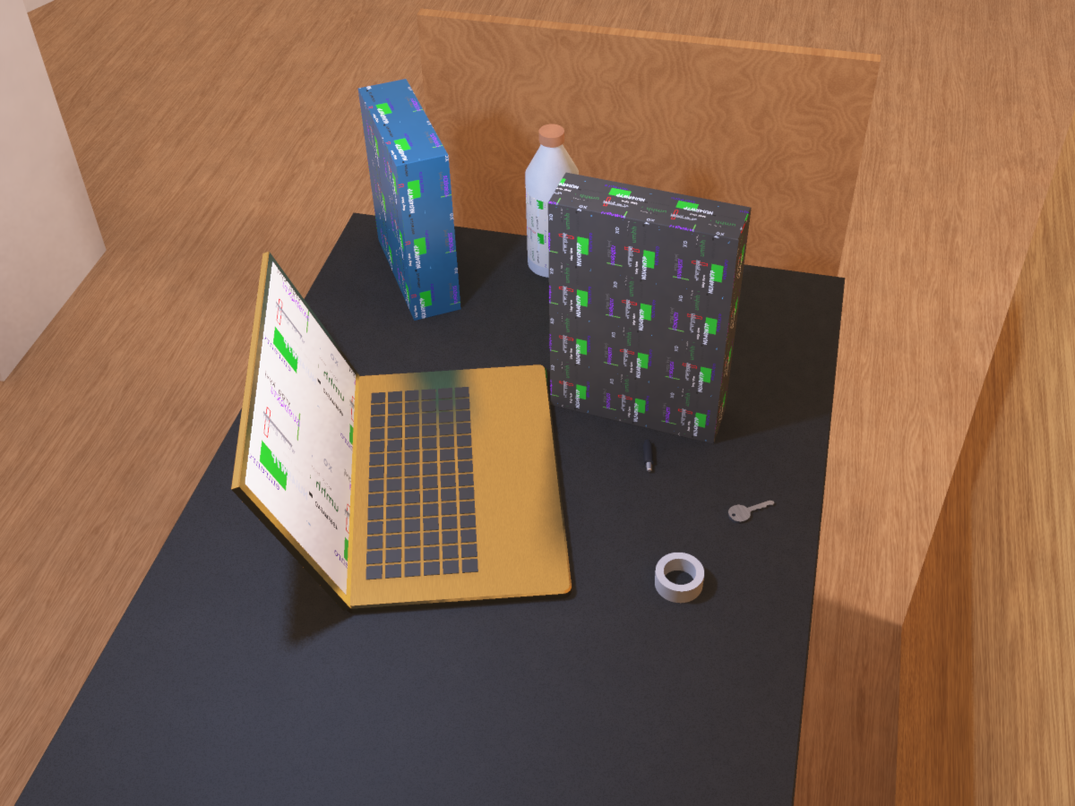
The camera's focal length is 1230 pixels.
> Which would the camera see as farther away: the box at (x=411, y=197) or the point at (x=783, y=183)?
1) the box at (x=411, y=197) 2) the point at (x=783, y=183)
2
> Could you estimate how far the laptop at (x=398, y=470) is from the camera?
1) 1.31 meters 2) 0.64 meters
1
> Which is further into the scene, the point at (x=296, y=124) or the key at (x=745, y=512)?
1) the key at (x=745, y=512) 2) the point at (x=296, y=124)
2
